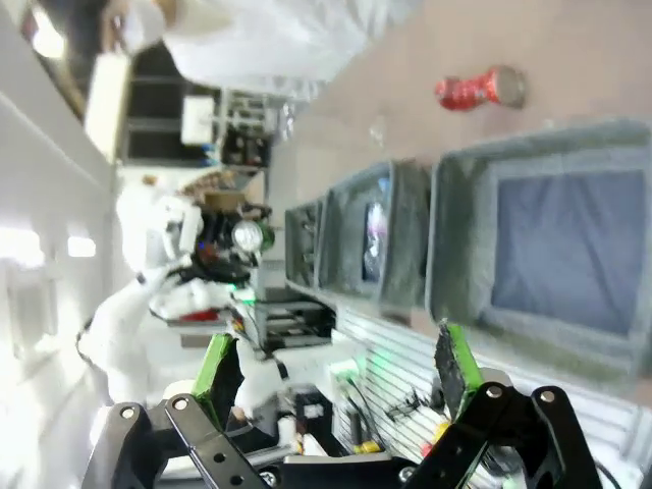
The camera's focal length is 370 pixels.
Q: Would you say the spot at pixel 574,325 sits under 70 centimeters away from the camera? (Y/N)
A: Y
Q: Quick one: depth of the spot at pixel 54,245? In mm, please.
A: Approx. 2858 millimeters
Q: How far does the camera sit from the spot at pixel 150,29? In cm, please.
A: Approx. 68 centimeters
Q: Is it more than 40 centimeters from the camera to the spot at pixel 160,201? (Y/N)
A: Y
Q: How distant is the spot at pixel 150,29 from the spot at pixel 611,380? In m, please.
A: Approx. 1.02 meters
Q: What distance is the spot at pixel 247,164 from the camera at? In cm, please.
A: Approx. 467 centimeters
